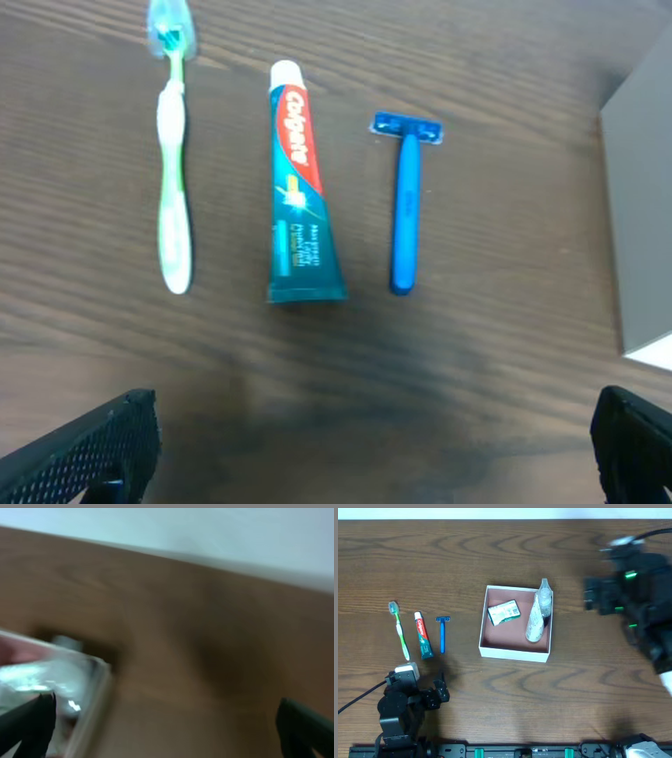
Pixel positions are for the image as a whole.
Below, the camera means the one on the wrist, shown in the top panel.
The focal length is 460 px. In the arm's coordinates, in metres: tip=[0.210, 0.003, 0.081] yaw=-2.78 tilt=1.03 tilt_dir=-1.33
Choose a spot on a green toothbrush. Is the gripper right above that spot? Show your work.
Green toothbrush: pixel (174, 167)
Where the gripper would land: (314, 471)
Offset right in the image ≈ -0.079 m
Offset up in the image ≈ 0.133 m
Image right, in the arm's axes = (cos(yaw), sin(yaw)) = (cos(-2.78), sin(-2.78)) = (-0.935, -0.354)
Image up, in the arm's axes = (-sin(yaw), cos(yaw)) = (0.354, -0.935)
Move = offset right × image right + offset up × image up = -0.079 × (-0.935, -0.354) + 0.133 × (0.354, -0.935) = (0.121, -0.096) m
New position = tip + move = (0.210, 0.003) + (0.121, -0.096) = (0.331, -0.093) m
Length of the move = √(0.121² + (-0.096)²) = 0.154 m
Lined up (within 0.02 m)? 0.154 ≥ 0.02, so no
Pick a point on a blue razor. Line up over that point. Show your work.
Blue razor: pixel (401, 211)
Where the gripper would land: (314, 471)
Offset right in the image ≈ 0.035 m
Offset up in the image ≈ 0.120 m
Image right, in the arm's axes = (cos(yaw), sin(yaw)) = (cos(-2.78), sin(-2.78)) = (-0.935, -0.354)
Image up, in the arm's axes = (-sin(yaw), cos(yaw)) = (0.354, -0.935)
Move = offset right × image right + offset up × image up = 0.035 × (-0.935, -0.354) + 0.120 × (0.354, -0.935) = (0.010, -0.125) m
New position = tip + move = (0.210, 0.003) + (0.010, -0.125) = (0.220, -0.122) m
Length of the move = √(0.010² + (-0.125)²) = 0.125 m
Lined up before moving (within 0.02 m)? 0.125 ≥ 0.02, so no
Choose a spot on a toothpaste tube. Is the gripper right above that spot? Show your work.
Toothpaste tube: pixel (298, 197)
Where the gripper would land: (314, 471)
Offset right in the image ≈ -0.017 m
Offset up in the image ≈ 0.118 m
Image right, in the arm's axes = (cos(yaw), sin(yaw)) = (cos(-2.78), sin(-2.78)) = (-0.935, -0.354)
Image up, in the arm's axes = (-sin(yaw), cos(yaw)) = (0.354, -0.935)
Move = offset right × image right + offset up × image up = -0.017 × (-0.935, -0.354) + 0.118 × (0.354, -0.935) = (0.058, -0.104) m
New position = tip + move = (0.210, 0.003) + (0.058, -0.104) = (0.268, -0.101) m
Length of the move = √(0.058² + (-0.104)²) = 0.119 m
Lined up (within 0.02 m)? 0.119 ≥ 0.02, so no
